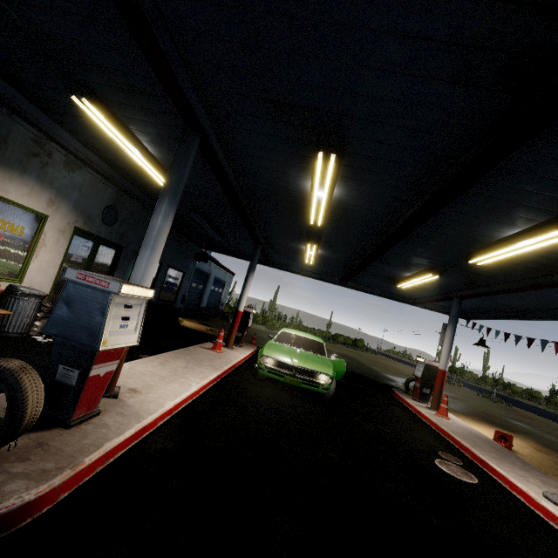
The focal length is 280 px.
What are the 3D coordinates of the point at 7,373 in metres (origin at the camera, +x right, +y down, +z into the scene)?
(-2.08, 0.72, 2.13)

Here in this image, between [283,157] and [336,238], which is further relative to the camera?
[336,238]

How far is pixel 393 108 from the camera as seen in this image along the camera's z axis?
2.99m

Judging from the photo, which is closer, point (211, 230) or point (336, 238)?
point (336, 238)

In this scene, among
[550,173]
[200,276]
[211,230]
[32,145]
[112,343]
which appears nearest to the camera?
[112,343]

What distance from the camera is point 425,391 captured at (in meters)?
10.1

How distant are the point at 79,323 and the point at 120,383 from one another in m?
1.90

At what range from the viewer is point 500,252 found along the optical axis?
5.20 meters

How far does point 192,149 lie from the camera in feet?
13.6

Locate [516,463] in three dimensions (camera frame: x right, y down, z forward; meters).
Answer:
(5.11, 3.96, 6.00)

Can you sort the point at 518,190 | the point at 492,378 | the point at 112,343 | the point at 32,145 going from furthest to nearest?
the point at 492,378 → the point at 32,145 → the point at 518,190 → the point at 112,343

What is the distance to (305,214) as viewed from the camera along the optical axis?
22.0ft

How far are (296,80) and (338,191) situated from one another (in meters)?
2.36

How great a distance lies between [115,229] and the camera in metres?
8.28

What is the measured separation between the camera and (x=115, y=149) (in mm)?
6082

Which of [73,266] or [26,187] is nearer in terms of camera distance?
[26,187]

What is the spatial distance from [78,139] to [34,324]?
4145mm

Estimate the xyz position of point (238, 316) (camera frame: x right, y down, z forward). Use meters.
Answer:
(-1.45, 1.36, 9.98)

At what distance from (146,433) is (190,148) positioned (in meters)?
3.90

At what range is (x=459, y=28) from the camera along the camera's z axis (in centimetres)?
211

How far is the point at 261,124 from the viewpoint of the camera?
3.86m

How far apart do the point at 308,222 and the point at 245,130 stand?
340 cm

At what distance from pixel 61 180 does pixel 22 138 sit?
1.08m
